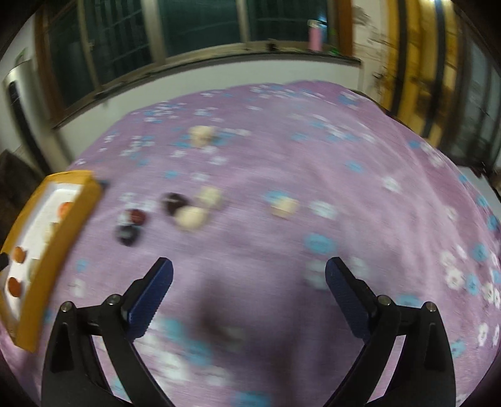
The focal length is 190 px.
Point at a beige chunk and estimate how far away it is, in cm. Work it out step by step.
Position in the image: (190, 218)
Opposite edges: (188, 230), (192, 206)
Size in the image = sqrt((192 - 188)**2 + (230 - 206)**2) = 24 px
True size ~ 2.4 cm
Depth = focal length * true size / size in the image = 190 * 2.4 / 24 = 19.0 cm
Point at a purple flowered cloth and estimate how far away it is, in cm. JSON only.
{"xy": [249, 325], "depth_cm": 12.1}
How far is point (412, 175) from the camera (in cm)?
19.1
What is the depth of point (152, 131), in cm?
38.7
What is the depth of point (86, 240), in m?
0.187
